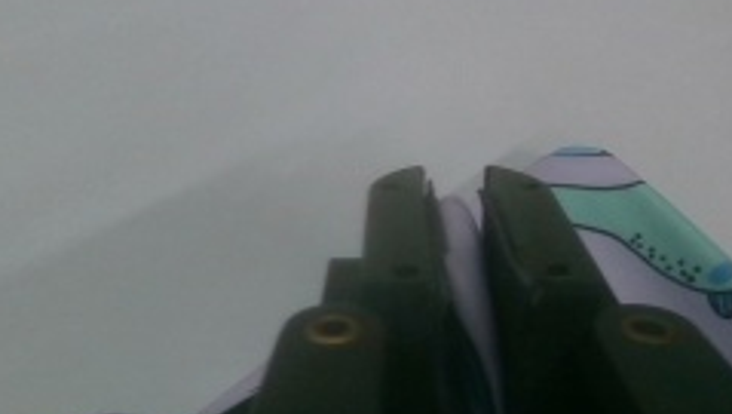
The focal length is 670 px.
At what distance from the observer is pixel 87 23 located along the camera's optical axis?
14.6 cm

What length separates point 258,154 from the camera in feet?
0.463

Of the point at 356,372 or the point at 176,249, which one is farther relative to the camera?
the point at 176,249

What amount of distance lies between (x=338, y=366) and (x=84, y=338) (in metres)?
0.068

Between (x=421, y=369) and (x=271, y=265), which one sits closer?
(x=421, y=369)

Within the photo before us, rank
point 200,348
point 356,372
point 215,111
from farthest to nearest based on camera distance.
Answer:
point 215,111
point 200,348
point 356,372

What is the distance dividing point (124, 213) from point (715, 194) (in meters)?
0.141

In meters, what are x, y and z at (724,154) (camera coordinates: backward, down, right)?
(-0.175, -0.014, 0.097)

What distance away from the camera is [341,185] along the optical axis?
0.469 feet

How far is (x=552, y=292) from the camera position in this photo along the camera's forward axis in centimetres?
7.4

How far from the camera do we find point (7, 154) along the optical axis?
12.8cm

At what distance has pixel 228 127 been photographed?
0.143 metres

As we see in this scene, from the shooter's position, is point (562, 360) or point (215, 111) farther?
point (215, 111)

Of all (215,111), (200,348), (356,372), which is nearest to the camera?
(356,372)

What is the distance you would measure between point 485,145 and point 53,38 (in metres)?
0.098

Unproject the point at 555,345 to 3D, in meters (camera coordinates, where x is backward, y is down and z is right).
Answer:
(-0.076, 0.016, 0.022)

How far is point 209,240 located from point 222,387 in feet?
0.093

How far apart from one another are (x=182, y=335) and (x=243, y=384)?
1.4 cm

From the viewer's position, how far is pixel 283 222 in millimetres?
135

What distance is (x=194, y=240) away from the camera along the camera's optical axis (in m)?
0.129

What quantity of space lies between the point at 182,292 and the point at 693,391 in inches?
3.54

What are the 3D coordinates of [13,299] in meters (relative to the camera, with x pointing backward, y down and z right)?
(-0.116, 0.016, -0.060)

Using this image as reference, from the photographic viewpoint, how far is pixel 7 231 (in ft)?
0.397
